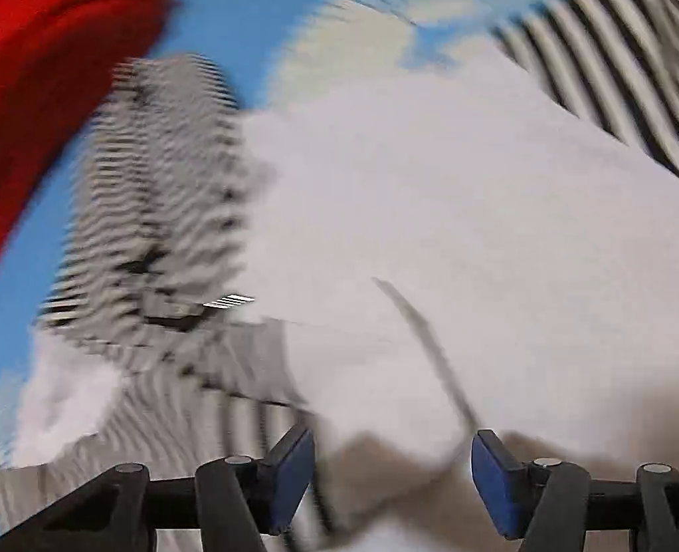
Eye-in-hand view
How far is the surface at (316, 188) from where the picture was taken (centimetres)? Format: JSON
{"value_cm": 27.8}
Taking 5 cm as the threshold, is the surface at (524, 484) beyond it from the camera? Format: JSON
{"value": true}
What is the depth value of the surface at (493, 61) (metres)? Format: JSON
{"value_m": 0.259}
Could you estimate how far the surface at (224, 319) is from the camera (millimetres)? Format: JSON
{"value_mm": 277}
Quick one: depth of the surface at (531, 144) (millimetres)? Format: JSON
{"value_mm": 222}
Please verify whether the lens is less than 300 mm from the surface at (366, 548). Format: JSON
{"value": true}
